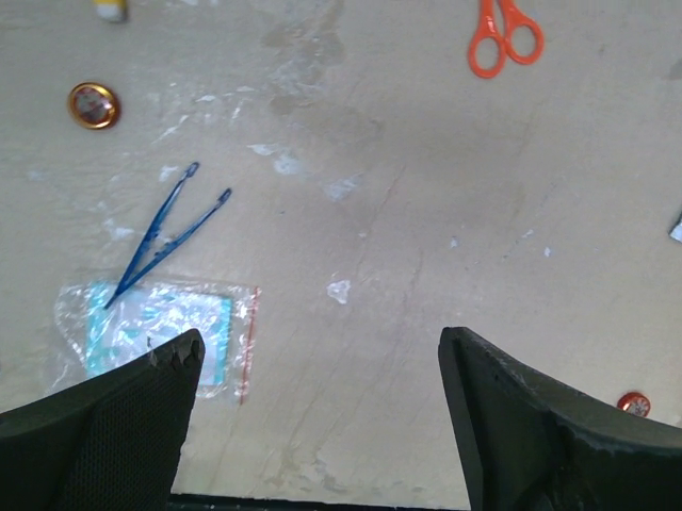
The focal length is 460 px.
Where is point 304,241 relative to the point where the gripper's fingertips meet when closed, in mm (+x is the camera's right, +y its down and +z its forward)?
(-21, -36, 155)

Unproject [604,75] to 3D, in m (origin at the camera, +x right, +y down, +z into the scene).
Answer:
(0.173, -0.119, 0.294)

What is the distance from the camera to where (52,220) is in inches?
11.15

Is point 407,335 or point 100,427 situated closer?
point 100,427

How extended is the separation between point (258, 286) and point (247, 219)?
0.151 feet

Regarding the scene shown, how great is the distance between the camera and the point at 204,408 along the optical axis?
0.33 metres

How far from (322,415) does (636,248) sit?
26.5 cm

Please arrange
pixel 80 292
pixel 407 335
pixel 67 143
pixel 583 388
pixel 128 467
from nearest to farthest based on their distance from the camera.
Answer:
pixel 128 467
pixel 67 143
pixel 80 292
pixel 407 335
pixel 583 388

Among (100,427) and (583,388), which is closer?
(100,427)

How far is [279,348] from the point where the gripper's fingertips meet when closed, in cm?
18.3

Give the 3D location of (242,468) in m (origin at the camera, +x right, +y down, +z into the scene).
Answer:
(-0.075, 0.162, 0.346)

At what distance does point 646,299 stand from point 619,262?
0.04 m

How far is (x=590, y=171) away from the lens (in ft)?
1.02

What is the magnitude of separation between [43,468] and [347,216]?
244 mm

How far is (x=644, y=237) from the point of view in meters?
0.33

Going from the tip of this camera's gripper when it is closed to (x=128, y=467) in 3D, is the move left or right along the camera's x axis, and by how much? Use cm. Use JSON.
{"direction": "left", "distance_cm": 4.2}

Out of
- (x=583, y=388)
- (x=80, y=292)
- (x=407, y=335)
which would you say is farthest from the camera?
(x=583, y=388)

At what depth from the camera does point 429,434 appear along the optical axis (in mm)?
356

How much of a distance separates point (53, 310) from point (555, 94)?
355 millimetres

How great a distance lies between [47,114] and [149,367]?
228 millimetres

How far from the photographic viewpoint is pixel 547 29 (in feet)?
0.93

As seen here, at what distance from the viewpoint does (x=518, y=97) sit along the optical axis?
293 mm

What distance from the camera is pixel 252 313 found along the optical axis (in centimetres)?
31.3

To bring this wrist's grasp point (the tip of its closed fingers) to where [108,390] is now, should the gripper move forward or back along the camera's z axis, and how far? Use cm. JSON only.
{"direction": "back", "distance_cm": 5.5}

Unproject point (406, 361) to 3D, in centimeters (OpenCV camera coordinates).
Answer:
(4.8, 7.8, 33.6)

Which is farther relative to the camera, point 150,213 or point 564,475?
point 150,213

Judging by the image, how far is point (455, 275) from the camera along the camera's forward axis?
12.66 inches
